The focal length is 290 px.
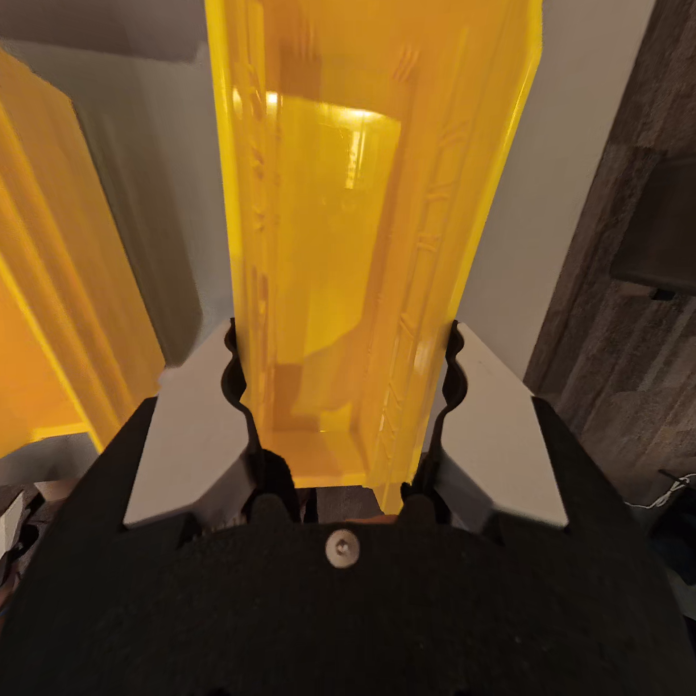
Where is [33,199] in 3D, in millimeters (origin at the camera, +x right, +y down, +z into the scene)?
(-209, -98, 194)

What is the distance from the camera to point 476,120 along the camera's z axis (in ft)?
0.400

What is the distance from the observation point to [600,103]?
32.0cm

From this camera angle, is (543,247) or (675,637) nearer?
(675,637)

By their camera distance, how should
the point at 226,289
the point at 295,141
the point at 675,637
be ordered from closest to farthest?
the point at 675,637, the point at 295,141, the point at 226,289

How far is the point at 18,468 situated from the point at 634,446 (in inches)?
98.42

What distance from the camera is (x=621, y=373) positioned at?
1421 mm

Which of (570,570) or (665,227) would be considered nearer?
(570,570)

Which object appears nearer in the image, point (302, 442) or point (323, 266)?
point (323, 266)

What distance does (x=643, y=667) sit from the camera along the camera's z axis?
0.125 feet

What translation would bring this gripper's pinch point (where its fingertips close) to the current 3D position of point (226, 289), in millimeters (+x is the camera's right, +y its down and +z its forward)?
(-142, -54, 191)

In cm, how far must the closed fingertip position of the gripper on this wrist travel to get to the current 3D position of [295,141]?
12.0

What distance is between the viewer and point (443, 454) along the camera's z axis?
0.228ft

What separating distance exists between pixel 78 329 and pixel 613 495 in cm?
30.4

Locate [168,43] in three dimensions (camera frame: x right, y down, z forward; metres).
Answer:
(-0.155, -0.261, 0.251)

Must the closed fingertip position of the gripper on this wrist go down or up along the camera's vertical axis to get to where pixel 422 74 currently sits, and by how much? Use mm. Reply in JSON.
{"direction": "up", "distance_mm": 135}

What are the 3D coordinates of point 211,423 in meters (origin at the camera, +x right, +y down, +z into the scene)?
(-0.036, 0.020, 0.077)

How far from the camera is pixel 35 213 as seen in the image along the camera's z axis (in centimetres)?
19.4

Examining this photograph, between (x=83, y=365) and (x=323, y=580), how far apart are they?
0.264 metres

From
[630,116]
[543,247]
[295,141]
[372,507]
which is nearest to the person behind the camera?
[295,141]

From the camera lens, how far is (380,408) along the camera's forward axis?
217 millimetres

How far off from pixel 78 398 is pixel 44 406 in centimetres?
12.2

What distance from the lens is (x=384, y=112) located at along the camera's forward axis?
0.587ft

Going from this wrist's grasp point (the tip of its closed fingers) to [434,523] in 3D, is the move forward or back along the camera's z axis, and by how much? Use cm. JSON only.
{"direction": "back", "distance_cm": 9.7}

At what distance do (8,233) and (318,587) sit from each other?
259 mm

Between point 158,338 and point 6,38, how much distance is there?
269 millimetres

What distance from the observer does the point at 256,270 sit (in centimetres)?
14.0
